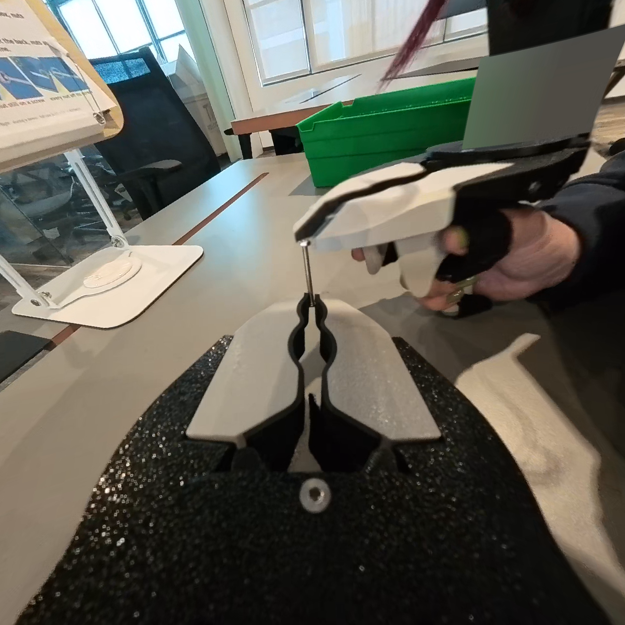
Input: Which of the point at column 265, row 420 and the point at column 43, row 18 is at the front, depth-wise? Reply in plain English.
Output: It looks like the point at column 265, row 420 is nearer.
Input: Who's farther from the camera here, the point at column 23, row 507 or the point at column 94, row 20? Reply in plain English.
Output: The point at column 94, row 20 is further.
Input: The point at column 23, row 507 is how far from the point at column 265, row 420? Reply in plain English.
Output: Estimated: 21.5 centimetres.
Input: i need the depth for the point at column 570, row 274
Reply in plain English.
Output: The camera is 17.2 centimetres from the point at column 570, row 274.
Input: Straight-line distance, the point at column 570, row 274 to the point at column 478, row 228? Reply in plain English.
Output: I get 10.3 centimetres.
Input: What's the distance from my viewpoint to the point at column 478, row 228? Reply in plain English.
Output: Around 12.5 centimetres.
